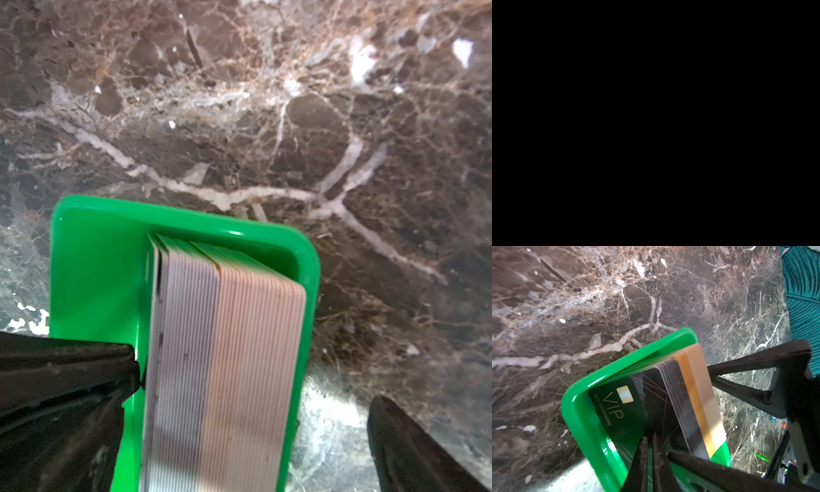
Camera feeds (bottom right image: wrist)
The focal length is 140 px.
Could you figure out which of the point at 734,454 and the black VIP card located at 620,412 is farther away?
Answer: the point at 734,454
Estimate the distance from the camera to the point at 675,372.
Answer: The point at 675,372 sits about 8.7 centimetres away.
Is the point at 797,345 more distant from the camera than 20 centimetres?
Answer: No
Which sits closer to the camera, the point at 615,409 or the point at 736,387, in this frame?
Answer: The point at 615,409.
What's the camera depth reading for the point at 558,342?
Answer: 8.9 centimetres from the camera.
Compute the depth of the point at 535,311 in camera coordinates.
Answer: I'd say 8.2 centimetres.
